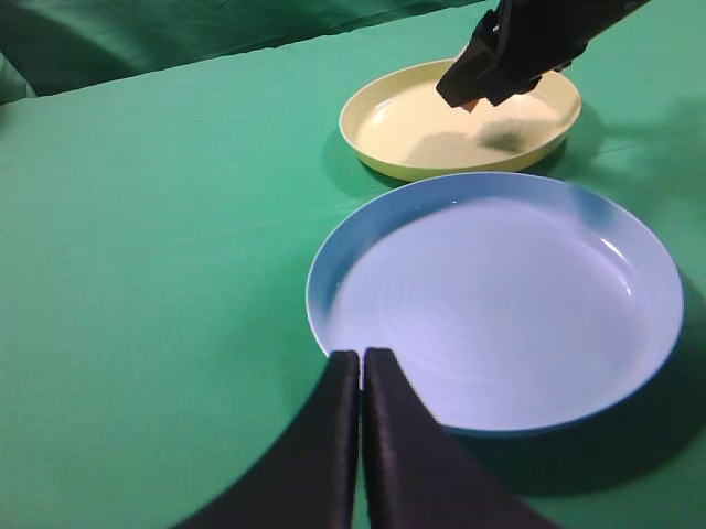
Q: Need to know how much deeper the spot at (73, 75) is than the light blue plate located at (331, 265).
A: about 16 inches
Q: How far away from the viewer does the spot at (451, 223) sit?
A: about 14 inches
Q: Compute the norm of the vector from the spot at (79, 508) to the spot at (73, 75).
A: about 26 inches
